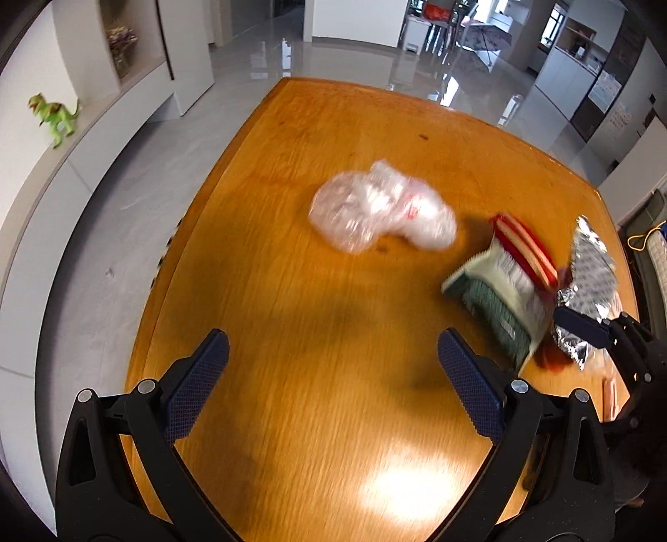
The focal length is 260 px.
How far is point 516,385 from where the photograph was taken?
6.1 cm

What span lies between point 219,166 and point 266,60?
5.660 ft

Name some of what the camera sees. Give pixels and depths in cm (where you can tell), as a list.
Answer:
- crumpled clear bag [382,209]
- wooden table [292,417]: 14.8 cm

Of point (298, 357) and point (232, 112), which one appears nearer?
point (298, 357)

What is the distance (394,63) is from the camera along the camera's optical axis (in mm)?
1505

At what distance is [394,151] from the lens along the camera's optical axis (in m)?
0.269

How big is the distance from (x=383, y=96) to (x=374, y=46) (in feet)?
7.164

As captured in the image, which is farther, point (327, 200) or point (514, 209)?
point (514, 209)

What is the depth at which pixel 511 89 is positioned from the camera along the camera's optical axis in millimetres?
2126

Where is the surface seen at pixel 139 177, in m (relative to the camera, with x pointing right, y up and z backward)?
(-0.784, 0.359, -0.772)

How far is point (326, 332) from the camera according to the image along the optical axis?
17.7 centimetres

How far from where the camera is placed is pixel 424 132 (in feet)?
0.975

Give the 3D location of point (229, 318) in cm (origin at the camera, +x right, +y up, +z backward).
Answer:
(-7.6, -3.7, -17.4)

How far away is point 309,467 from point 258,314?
4.53 inches

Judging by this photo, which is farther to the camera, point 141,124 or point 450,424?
point 141,124

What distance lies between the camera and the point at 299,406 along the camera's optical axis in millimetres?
152

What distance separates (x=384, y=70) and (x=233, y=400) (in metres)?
1.941

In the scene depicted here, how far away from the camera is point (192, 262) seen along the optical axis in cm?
18.9
